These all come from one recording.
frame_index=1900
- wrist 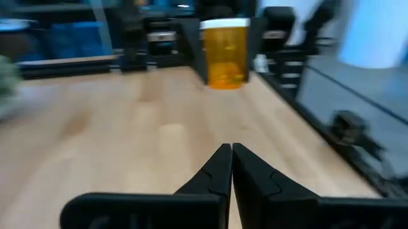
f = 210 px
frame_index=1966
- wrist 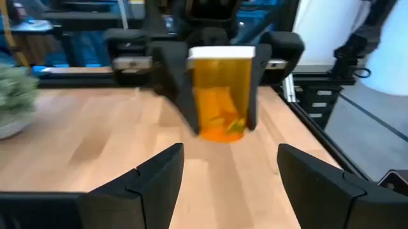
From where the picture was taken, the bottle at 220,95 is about 6 in away.
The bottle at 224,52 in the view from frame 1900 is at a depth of 8 in.
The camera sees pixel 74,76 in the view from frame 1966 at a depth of 24 in.
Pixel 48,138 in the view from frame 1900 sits 15 in from the camera.
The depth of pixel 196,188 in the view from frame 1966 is 12 in.
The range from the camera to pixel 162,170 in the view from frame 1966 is 3 in.
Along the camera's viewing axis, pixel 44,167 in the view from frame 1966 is 13 in out.
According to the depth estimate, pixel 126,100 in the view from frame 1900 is 19 in from the camera.
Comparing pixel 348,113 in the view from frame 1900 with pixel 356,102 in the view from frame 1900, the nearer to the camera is pixel 348,113 in the view from frame 1900.
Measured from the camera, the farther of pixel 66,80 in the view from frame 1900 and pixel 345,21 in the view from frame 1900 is pixel 345,21 in the view from frame 1900.
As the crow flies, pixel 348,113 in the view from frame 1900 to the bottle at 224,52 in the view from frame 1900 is 10 in.
